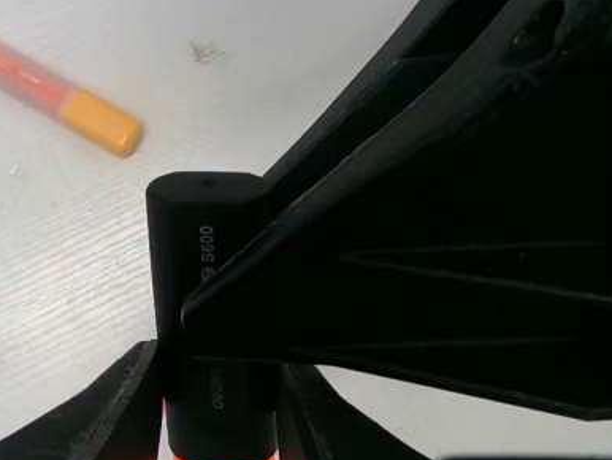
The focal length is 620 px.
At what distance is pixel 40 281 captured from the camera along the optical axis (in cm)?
35.6

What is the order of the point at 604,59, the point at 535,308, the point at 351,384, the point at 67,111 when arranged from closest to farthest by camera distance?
1. the point at 604,59
2. the point at 535,308
3. the point at 67,111
4. the point at 351,384

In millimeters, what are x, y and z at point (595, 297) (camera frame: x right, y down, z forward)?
(45, 11, 100)

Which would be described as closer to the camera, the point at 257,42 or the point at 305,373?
the point at 305,373

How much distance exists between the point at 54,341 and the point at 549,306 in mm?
320

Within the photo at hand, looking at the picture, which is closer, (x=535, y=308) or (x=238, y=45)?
(x=535, y=308)

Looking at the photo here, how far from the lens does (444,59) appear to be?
0.369ft

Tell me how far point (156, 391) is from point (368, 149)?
0.215ft

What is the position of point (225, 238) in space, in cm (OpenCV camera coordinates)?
(-1.6, 0.2, 12.2)

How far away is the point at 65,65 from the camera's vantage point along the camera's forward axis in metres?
0.37

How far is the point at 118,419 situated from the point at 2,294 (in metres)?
0.30

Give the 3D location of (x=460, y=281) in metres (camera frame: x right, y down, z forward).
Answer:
(0.025, 0.009, 0.103)

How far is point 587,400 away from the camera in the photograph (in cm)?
10.5

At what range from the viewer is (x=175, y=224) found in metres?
0.12

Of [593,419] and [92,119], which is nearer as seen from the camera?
[593,419]

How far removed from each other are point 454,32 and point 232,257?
0.06 m

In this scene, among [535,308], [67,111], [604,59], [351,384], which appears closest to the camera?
[604,59]

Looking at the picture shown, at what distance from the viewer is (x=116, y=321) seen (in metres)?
0.36

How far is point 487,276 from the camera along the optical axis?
0.333 feet

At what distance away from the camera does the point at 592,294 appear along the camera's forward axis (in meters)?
0.10

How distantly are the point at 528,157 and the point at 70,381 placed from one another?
0.33 m

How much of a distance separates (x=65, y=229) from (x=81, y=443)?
305mm

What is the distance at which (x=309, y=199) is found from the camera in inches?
4.20
